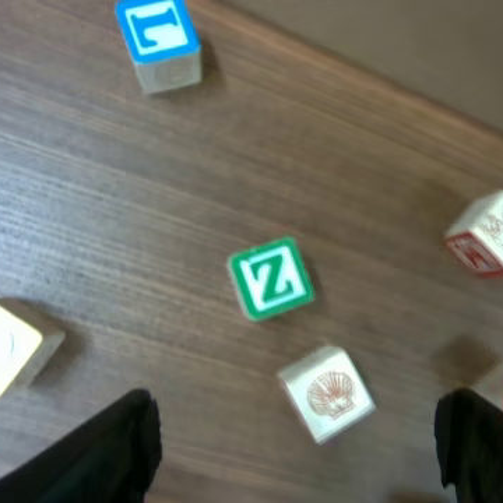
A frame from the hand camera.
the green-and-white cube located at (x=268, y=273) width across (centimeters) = 3.1
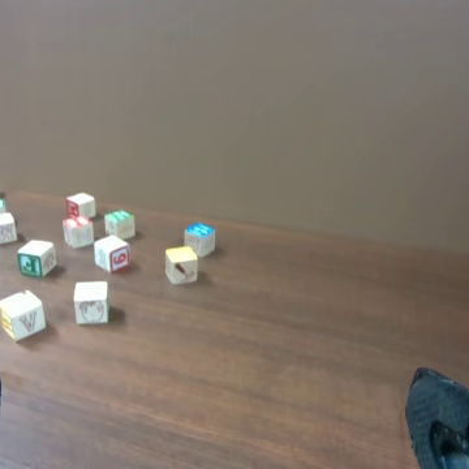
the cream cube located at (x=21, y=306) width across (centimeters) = 4.0
